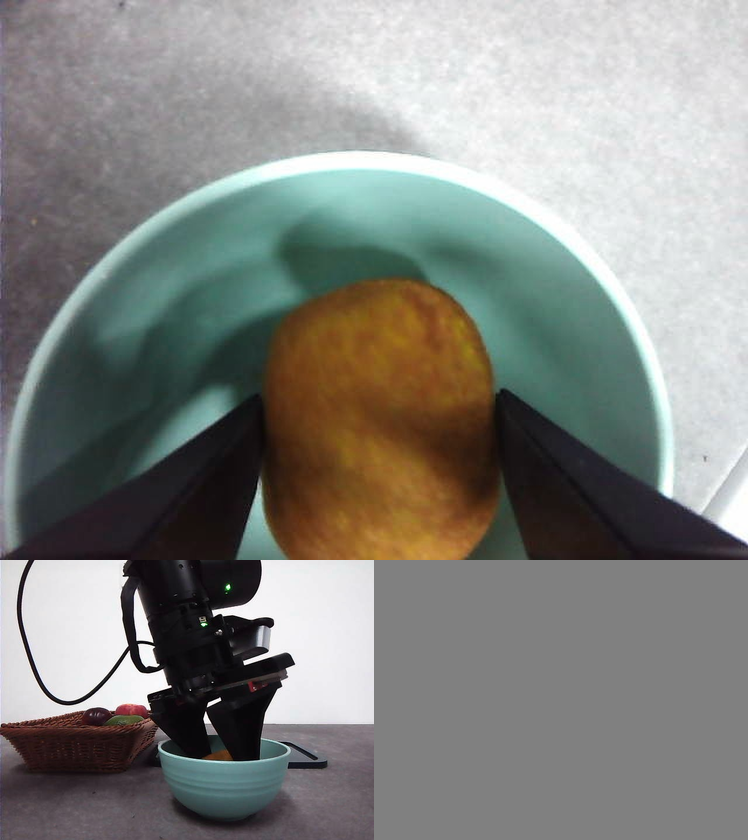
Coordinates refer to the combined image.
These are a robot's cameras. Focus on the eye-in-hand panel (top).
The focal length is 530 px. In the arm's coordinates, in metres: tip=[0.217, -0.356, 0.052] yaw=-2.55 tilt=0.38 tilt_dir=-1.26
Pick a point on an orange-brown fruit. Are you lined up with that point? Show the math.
Orange-brown fruit: at (380, 409)
Spot straight below the gripper: (387, 407)
Error right in the picture ≈ -0.004 m
Error up in the picture ≈ 0.006 m
Picture right, in the arm's axes = (cos(yaw), sin(yaw)) = (cos(-2.55), sin(-2.55)) = (-0.830, -0.558)
Picture up, in the arm's axes = (-sin(yaw), cos(yaw)) = (0.558, -0.830)
Move = error right × picture right + error up × picture up = -0.004 × (-0.830, -0.558) + 0.006 × (0.558, -0.830) = (0.007, -0.003) m
New position = tip + move = (0.217, -0.356) + (0.007, -0.003) = (0.224, -0.359) m
Distance to move = √(0.007² + (-0.003)²) = 0.008 m
Lined up (within 0.02 m)? 0.008 < 0.02, so yes
